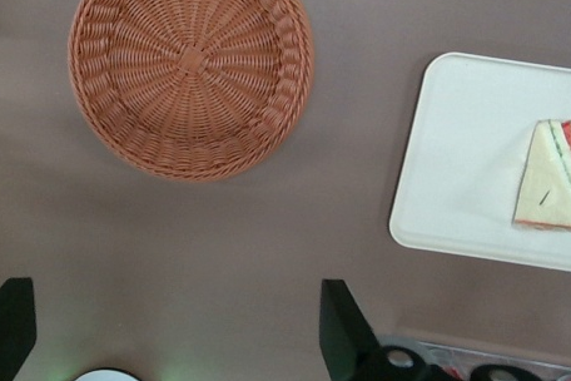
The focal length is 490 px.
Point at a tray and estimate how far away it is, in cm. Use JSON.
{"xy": [480, 104], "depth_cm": 61.7}
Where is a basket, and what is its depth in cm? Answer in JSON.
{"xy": [190, 36], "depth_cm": 61.2}
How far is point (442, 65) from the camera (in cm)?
60.9
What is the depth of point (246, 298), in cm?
70.5
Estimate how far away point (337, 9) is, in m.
0.60
